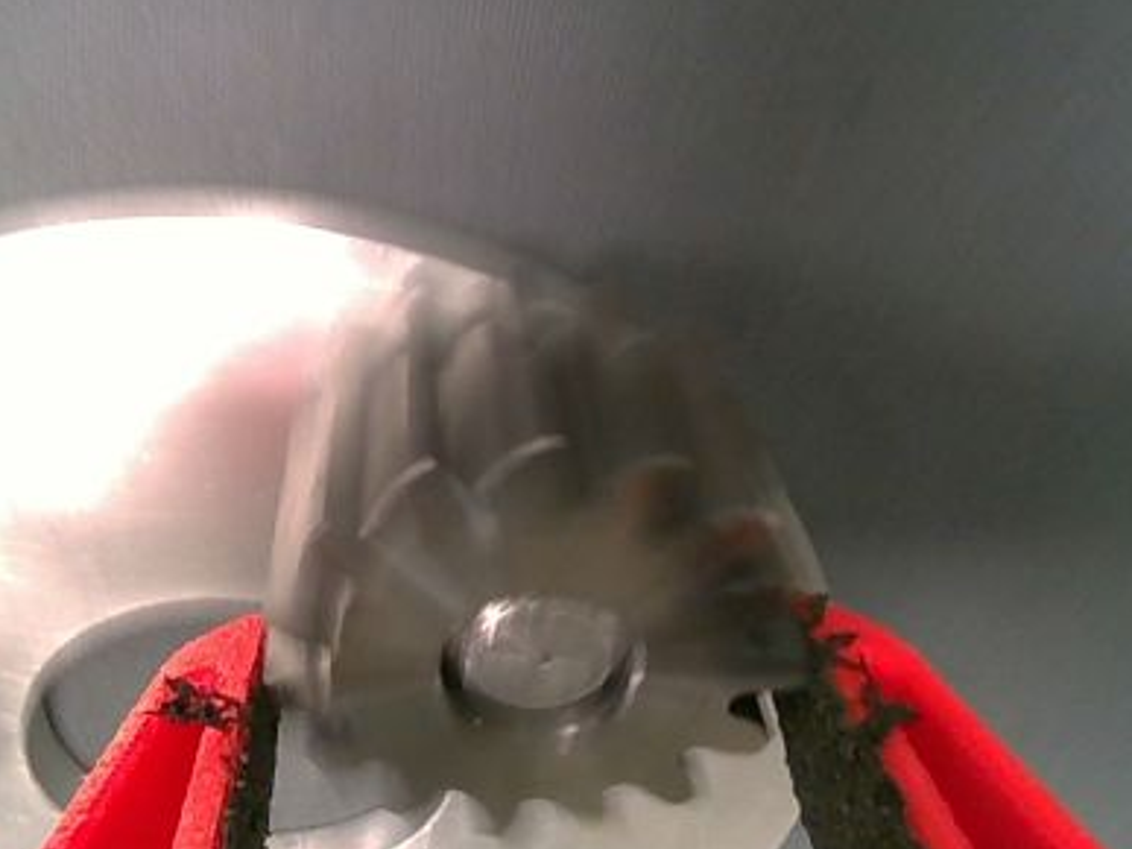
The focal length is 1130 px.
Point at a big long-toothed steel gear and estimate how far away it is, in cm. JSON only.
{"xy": [542, 545], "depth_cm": 7.8}
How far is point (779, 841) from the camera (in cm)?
14.8
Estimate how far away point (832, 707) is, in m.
0.079
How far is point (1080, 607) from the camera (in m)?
0.132
